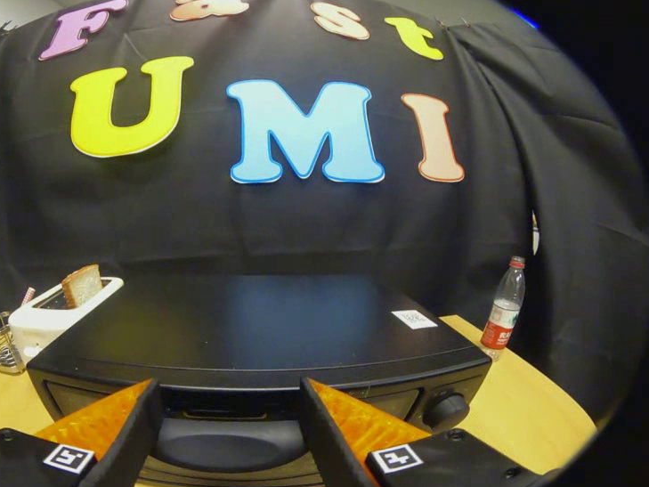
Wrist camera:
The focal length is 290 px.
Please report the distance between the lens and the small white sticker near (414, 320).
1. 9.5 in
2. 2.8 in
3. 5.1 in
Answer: 1.
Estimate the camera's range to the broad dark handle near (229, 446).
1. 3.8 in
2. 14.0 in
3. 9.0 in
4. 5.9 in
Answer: 1.
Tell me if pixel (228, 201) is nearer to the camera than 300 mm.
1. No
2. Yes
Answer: 1.
